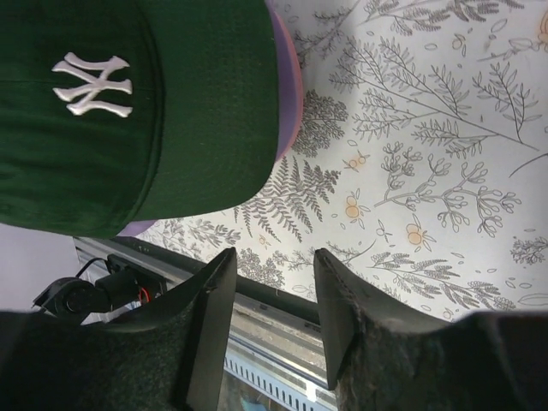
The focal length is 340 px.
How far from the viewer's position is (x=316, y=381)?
391 mm

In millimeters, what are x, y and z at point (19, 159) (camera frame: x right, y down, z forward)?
(-137, -26, 176)

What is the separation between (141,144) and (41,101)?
0.053m

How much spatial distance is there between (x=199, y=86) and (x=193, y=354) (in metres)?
0.164

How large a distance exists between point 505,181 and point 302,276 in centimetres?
21.0

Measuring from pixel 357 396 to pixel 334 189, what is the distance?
24.9 centimetres

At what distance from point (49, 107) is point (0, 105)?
0.067 ft

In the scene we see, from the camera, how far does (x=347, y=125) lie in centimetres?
28.5

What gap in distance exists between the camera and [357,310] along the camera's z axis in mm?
80

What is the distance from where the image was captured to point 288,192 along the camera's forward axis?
13.60 inches

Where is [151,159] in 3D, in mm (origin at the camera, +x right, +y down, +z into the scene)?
(-79, -31, 209)

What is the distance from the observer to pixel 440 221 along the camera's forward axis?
256mm

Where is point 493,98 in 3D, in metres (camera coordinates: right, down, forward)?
(0.141, -0.072, 0.215)

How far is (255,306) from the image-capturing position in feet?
1.427

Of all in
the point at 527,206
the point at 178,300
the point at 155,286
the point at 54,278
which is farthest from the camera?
the point at 54,278

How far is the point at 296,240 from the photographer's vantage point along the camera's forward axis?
0.355 m

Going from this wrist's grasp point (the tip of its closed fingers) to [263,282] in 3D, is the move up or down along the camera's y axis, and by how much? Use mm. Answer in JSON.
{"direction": "down", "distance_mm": 71}

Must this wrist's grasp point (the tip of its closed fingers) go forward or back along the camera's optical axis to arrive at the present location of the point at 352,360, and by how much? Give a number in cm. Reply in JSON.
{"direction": "back", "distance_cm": 7.9}

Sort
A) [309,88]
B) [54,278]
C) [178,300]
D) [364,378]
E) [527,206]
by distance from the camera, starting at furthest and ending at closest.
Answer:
[54,278] → [309,88] → [527,206] → [178,300] → [364,378]

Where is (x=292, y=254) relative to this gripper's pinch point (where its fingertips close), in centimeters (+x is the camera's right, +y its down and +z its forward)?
(1.7, 3.1, 21.5)

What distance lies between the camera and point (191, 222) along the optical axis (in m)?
0.472

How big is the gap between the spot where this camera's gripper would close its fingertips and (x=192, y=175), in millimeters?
96

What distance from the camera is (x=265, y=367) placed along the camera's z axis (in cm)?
44.5

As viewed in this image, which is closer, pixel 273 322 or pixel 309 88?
pixel 309 88

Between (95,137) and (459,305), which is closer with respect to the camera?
(95,137)

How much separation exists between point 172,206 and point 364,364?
0.199m

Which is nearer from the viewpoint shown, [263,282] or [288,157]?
[288,157]
